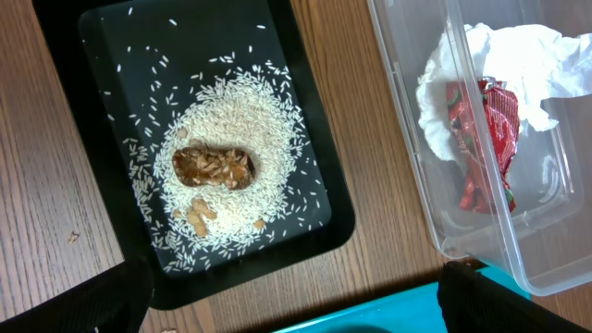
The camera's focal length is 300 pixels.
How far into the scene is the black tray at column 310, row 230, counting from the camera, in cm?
Roughly 29.3cm.

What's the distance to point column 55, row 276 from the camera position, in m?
Somewhere near 0.256m.

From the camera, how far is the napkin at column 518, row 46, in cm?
About 29.5cm from the camera.

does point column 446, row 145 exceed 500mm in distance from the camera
no

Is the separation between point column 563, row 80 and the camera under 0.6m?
yes

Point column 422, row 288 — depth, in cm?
Its depth is about 31.1cm.

